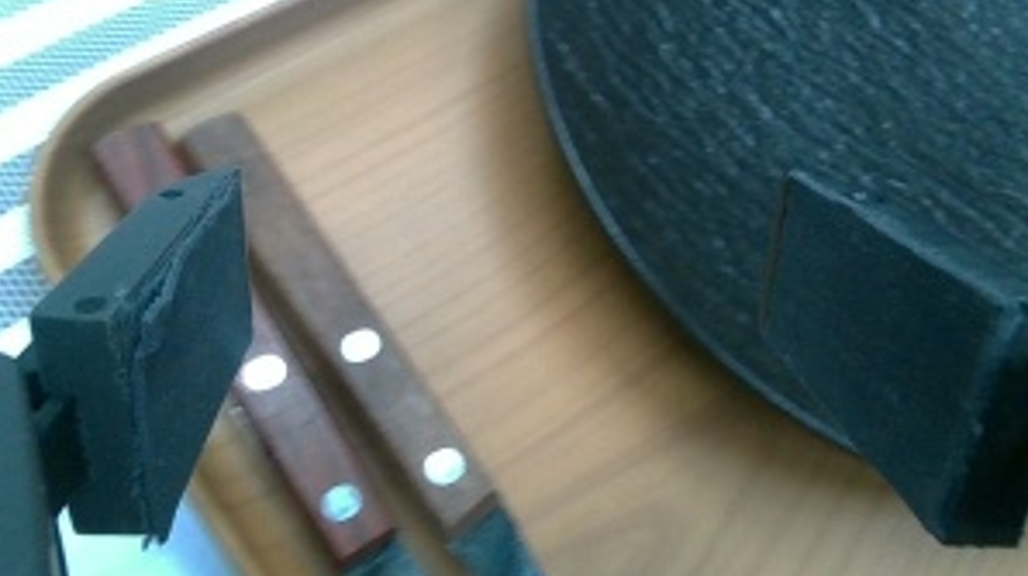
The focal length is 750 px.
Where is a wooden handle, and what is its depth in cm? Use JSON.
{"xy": [301, 270], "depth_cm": 14.8}
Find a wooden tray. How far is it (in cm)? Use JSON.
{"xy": [698, 515], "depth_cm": 15.7}
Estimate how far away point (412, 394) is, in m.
0.139
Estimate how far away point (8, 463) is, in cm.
5.6
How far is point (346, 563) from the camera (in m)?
0.129
